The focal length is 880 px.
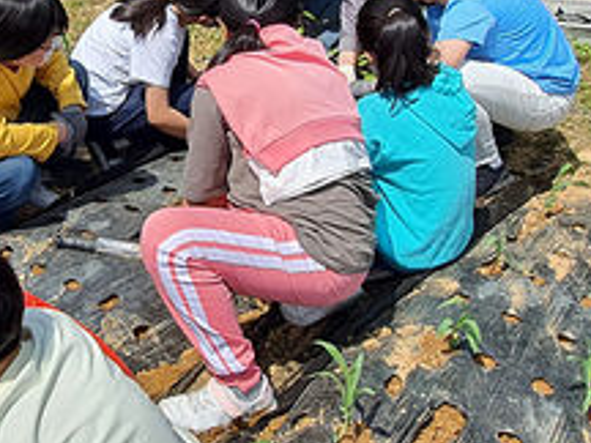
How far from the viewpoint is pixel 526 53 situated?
3.96 m

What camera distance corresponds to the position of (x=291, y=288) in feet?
8.56

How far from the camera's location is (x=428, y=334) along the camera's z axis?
2.77 metres

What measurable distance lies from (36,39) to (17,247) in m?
0.77

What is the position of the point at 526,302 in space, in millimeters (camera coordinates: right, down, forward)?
(657, 232, 2918)

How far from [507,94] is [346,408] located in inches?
76.8

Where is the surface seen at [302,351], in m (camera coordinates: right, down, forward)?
(-0.01, 0.41, 2.93)

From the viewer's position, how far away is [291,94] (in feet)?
8.41

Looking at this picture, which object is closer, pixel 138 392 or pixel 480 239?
pixel 138 392

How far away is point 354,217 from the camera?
2588mm

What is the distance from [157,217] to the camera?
2.55m

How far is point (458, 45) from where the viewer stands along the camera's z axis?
3.81 metres

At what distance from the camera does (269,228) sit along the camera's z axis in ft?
8.43

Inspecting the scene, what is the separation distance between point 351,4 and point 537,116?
4.10 ft

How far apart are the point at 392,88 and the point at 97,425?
1.61 m

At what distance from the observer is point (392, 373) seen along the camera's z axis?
8.63ft

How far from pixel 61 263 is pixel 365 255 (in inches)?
42.9

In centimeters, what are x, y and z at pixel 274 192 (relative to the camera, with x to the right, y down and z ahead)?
(-8, -9, 258)

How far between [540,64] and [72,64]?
2016 mm
